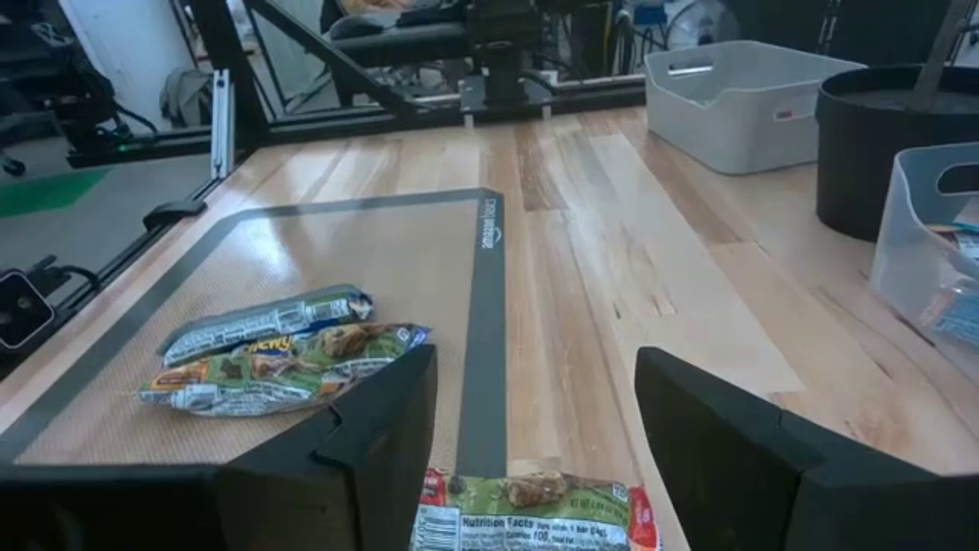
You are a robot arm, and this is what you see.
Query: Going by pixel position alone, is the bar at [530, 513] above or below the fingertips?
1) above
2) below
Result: 2
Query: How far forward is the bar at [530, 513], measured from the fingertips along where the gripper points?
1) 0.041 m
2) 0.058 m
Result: 2
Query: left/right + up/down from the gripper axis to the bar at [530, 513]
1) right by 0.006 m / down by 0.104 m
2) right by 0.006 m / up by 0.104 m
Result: 1
